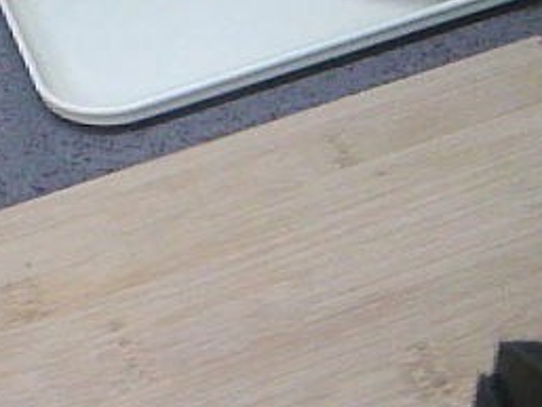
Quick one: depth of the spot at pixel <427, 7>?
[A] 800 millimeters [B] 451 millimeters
B
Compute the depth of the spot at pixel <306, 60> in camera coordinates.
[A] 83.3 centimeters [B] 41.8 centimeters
B
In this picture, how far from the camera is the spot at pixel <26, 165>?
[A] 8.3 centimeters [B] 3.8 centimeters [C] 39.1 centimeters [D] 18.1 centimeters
C
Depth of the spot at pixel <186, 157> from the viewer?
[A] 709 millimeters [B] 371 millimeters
B
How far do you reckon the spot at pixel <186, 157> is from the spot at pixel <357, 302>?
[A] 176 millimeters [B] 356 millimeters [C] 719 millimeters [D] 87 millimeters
D
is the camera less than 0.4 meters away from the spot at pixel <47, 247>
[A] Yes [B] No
A
